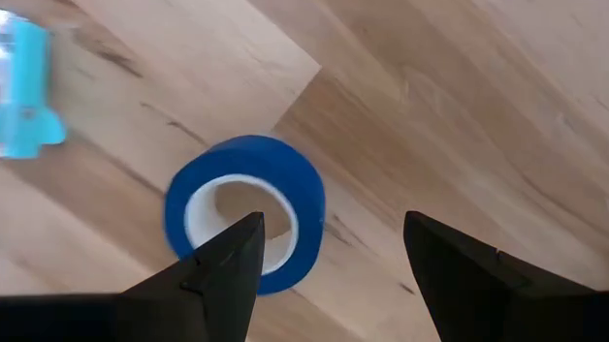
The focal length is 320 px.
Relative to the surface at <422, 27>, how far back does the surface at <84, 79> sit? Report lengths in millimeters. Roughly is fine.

21 mm

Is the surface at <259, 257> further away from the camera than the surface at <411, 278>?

no

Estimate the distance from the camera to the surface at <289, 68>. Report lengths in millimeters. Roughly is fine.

125 mm

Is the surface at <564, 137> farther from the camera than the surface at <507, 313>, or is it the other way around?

the surface at <564, 137>

